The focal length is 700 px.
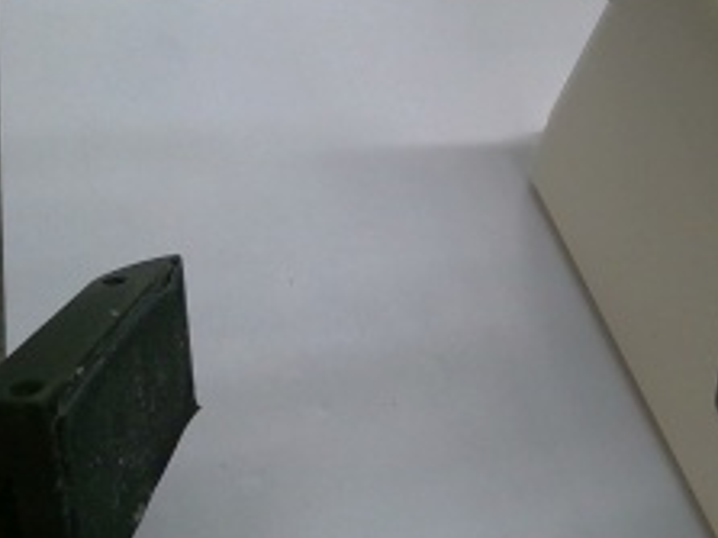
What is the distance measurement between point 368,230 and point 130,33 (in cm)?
9.0

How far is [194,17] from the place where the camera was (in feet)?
0.70

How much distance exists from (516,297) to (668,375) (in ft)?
0.14

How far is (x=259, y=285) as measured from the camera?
6.72 inches

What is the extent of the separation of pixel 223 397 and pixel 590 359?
94 mm

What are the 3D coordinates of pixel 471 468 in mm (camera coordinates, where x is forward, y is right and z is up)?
(158, 26, -46)

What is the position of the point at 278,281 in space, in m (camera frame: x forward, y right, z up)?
(0.173, -0.020, -0.003)

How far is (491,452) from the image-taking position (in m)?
0.16

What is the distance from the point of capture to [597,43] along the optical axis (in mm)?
166

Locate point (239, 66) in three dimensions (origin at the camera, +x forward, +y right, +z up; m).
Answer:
(0.206, -0.034, 0.059)

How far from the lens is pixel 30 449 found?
66 mm

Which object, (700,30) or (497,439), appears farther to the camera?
(497,439)

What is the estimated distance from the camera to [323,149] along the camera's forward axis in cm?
19.7

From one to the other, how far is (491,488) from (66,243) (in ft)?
0.37

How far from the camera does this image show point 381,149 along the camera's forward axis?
7.93 inches

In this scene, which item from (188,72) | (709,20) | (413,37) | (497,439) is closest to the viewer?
(709,20)

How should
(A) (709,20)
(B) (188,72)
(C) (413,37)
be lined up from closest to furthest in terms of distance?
(A) (709,20)
(B) (188,72)
(C) (413,37)

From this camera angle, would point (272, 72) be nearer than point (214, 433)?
No

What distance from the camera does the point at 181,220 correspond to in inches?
6.91

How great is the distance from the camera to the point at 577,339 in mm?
182

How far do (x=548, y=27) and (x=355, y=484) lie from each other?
0.18 meters

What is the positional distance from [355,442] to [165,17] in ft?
0.45
